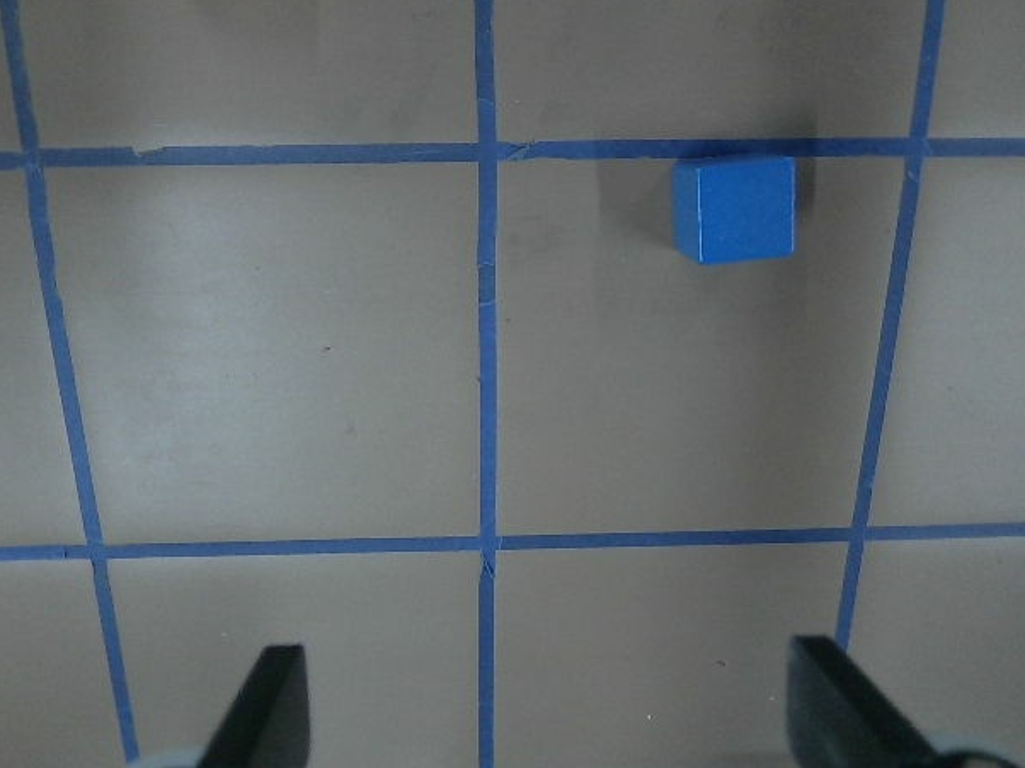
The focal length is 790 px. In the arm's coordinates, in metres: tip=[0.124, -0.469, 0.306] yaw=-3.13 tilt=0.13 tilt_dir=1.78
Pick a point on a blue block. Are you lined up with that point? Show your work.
Blue block: at (731, 201)
Where the gripper would land: (490, 347)
Error right in the image ≈ 0.118 m
Error up in the image ≈ 0.083 m
Image right, in the arm's axes = (cos(yaw), sin(yaw)) = (cos(-3.13), sin(-3.13)) = (-1.000, -0.012)
Image up, in the arm's axes = (-sin(yaw), cos(yaw)) = (0.012, -1.000)
Move = error right × image right + error up × image up = 0.118 × (-1.000, -0.012) + 0.083 × (0.012, -1.000) = (-0.117, -0.084) m
New position = tip + move = (0.124, -0.469) + (-0.117, -0.084) = (0.007, -0.553) m
Distance to move = √((-0.117)² + (-0.084)²) = 0.144 m
Lined up (within 0.02 m)? 0.144 ≥ 0.02, so no
